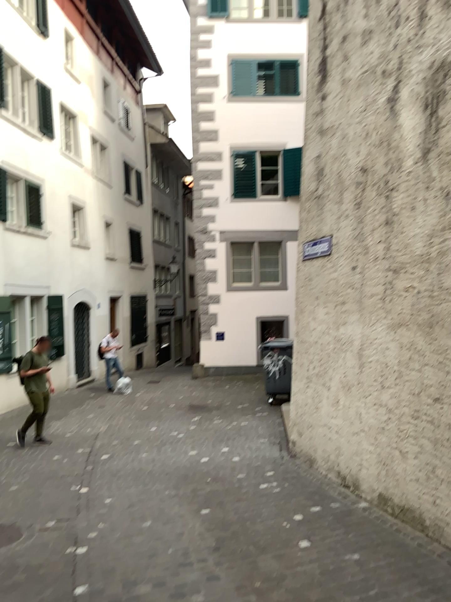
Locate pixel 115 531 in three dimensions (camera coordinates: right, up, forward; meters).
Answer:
(-0.99, -2.06, 4.45)

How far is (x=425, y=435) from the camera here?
3.75 meters

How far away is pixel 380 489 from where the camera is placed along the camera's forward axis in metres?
4.36

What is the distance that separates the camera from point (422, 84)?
3.90 metres

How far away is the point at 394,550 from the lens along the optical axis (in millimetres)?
3633

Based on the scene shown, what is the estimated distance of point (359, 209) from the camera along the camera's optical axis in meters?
4.97

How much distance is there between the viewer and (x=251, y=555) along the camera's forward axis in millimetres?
3775

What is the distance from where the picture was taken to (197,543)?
161 inches

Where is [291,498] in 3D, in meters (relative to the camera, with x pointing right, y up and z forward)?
(0.63, -1.94, 4.88)

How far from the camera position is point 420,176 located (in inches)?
153

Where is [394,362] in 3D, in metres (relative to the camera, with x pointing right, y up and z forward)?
(1.40, -0.52, 4.18)

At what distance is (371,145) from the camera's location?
472cm

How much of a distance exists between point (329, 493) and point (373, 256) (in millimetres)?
2334

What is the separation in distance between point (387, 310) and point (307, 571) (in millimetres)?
2143
